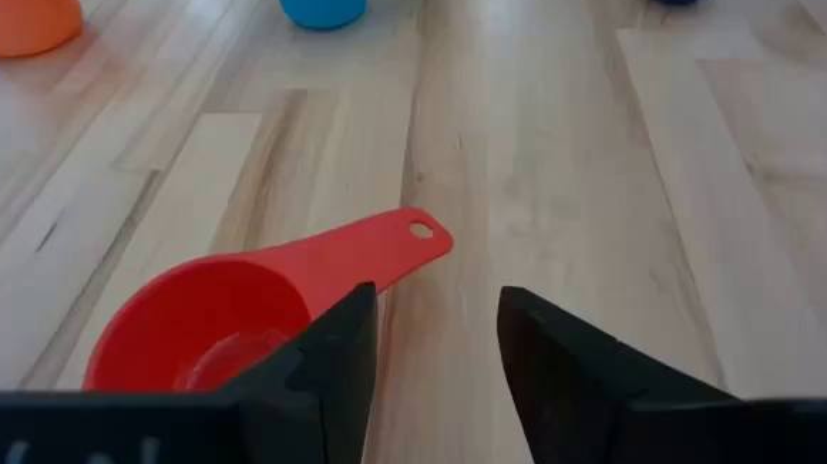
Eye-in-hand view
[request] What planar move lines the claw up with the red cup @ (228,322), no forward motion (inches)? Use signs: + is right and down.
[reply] -3, 2
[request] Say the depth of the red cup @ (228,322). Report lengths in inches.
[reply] 8
